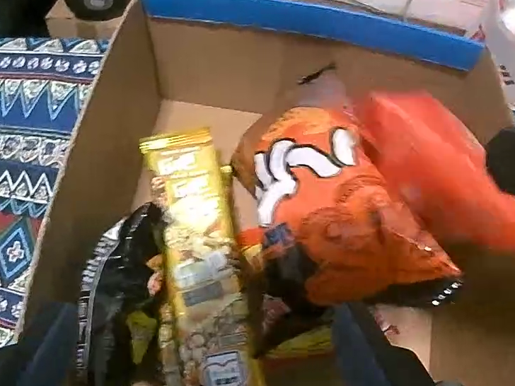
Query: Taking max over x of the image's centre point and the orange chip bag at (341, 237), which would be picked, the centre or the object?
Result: the object
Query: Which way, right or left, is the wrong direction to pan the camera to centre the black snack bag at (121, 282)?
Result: right
